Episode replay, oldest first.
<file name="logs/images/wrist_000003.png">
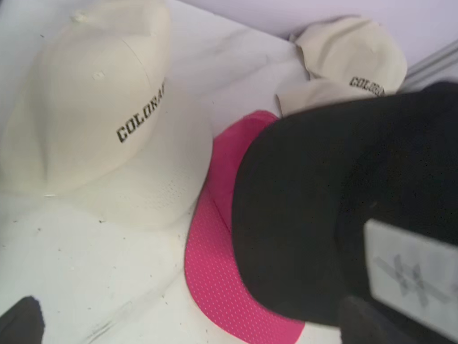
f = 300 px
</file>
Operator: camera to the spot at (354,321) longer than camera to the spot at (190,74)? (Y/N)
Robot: N
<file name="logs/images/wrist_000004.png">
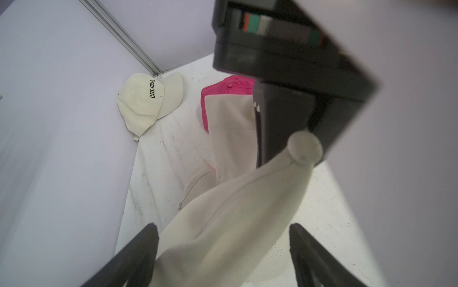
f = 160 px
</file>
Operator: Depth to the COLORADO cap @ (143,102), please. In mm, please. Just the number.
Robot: 538
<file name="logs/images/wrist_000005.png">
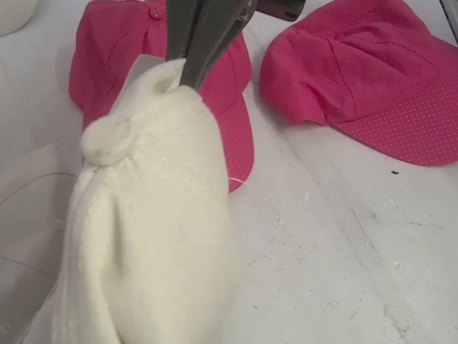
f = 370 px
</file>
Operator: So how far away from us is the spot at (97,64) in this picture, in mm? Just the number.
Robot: 395
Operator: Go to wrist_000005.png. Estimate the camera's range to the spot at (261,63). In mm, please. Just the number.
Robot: 457
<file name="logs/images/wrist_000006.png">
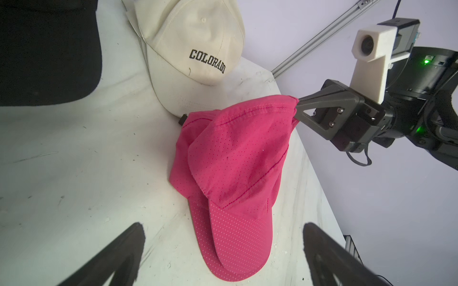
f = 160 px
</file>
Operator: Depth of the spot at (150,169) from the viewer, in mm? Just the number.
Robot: 210
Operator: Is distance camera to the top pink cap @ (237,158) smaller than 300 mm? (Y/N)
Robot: Y
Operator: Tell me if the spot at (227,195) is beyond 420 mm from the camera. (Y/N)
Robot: N
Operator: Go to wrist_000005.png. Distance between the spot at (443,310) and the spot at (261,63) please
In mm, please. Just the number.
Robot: 288
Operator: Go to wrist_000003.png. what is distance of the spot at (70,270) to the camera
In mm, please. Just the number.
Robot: 256
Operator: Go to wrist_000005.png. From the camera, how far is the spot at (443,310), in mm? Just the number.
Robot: 329
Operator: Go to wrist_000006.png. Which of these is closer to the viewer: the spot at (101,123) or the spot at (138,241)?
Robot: spot at (138,241)
